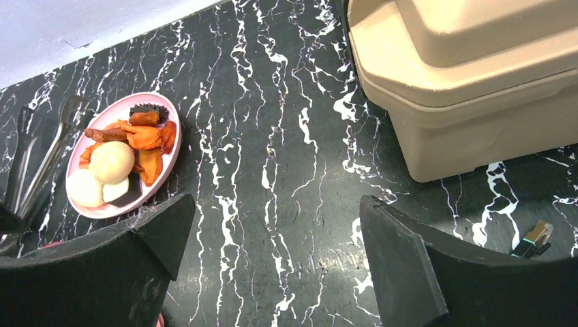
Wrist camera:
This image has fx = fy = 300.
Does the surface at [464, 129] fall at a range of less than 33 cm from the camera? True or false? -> true
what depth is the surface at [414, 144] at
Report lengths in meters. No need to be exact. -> 0.22
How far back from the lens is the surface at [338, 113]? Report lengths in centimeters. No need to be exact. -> 36
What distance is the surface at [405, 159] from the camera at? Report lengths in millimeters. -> 287
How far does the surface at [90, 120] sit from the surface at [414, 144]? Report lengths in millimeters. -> 542
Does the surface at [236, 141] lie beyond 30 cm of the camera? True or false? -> true
